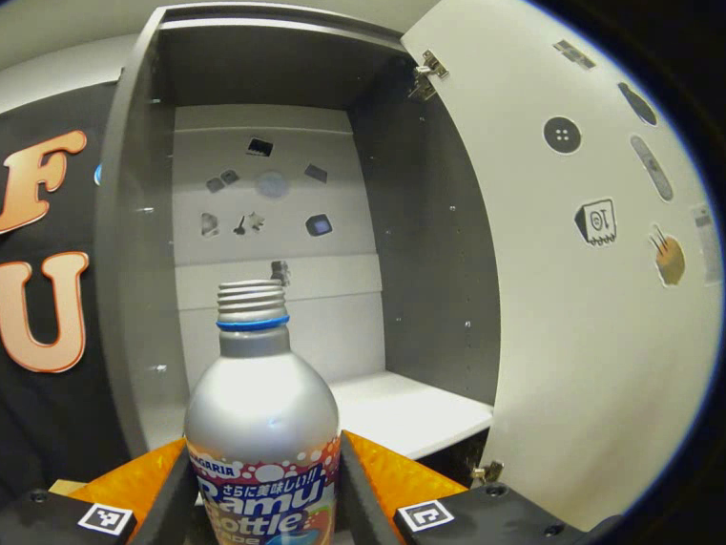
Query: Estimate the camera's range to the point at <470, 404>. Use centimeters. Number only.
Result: 35.4
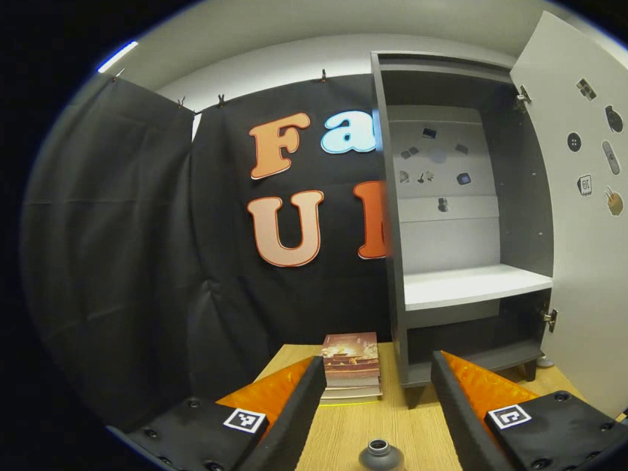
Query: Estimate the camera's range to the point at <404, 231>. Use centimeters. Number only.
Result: 67.6
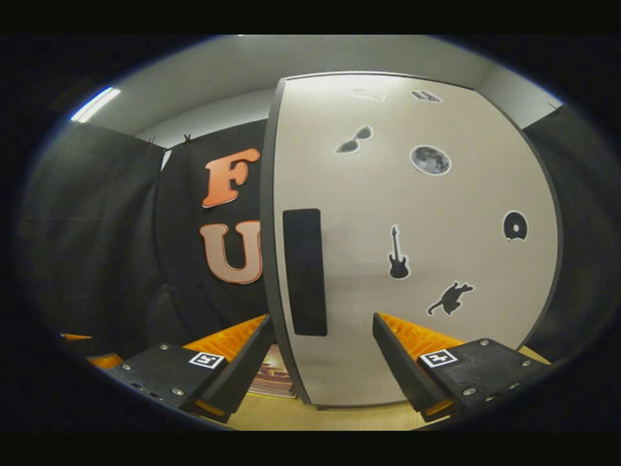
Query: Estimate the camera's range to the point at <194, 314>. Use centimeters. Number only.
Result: 90.1
